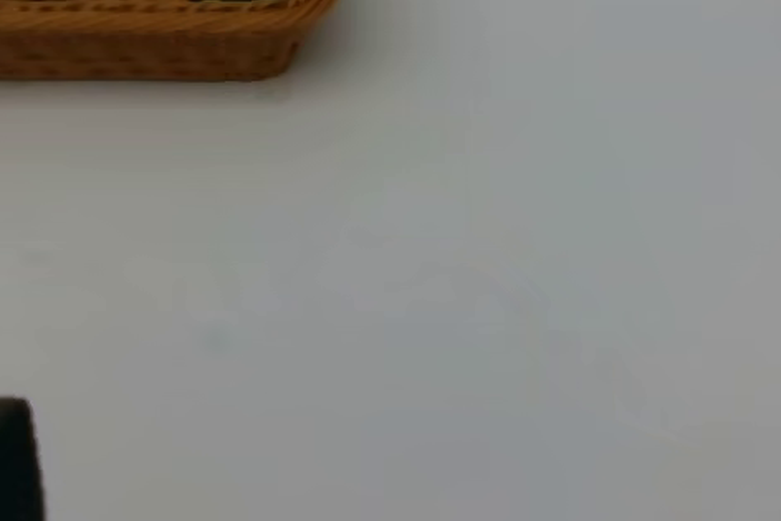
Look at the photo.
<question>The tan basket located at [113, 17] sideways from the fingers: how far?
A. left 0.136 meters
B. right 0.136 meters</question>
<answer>A</answer>
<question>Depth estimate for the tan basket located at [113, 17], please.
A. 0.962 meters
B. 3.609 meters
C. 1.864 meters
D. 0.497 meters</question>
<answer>D</answer>
